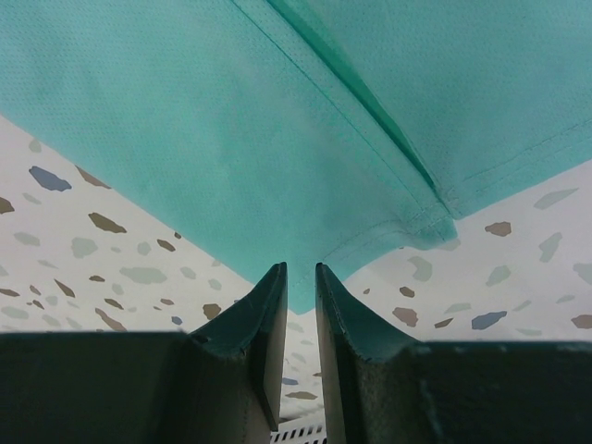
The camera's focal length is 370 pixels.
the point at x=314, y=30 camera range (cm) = 11.0
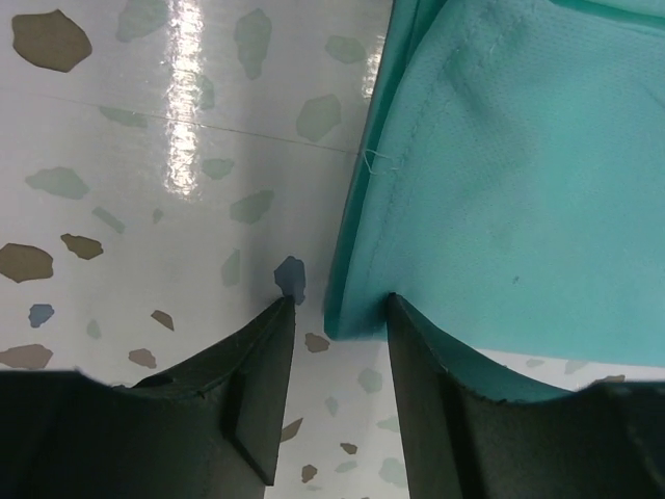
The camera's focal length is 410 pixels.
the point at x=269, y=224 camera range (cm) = 13.7
